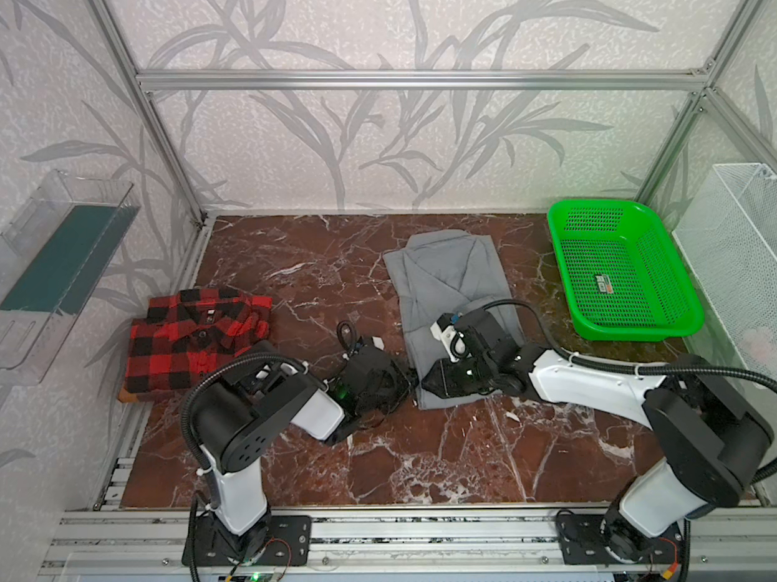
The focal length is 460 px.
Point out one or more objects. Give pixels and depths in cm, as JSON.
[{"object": "green plastic basket", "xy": [626, 277], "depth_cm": 111.1}, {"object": "white wire mesh basket", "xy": [771, 303], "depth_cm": 81.7}, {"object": "pink item in wire basket", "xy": [756, 343], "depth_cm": 75.8}]
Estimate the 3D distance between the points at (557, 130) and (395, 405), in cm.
74.1
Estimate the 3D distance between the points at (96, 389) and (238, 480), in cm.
50.1
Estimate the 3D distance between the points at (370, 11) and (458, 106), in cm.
28.6
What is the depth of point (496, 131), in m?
1.105
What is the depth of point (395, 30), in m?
0.915
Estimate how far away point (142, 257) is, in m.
1.038
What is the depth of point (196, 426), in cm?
50.2
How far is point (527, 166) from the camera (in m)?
1.189
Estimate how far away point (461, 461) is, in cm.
84.0
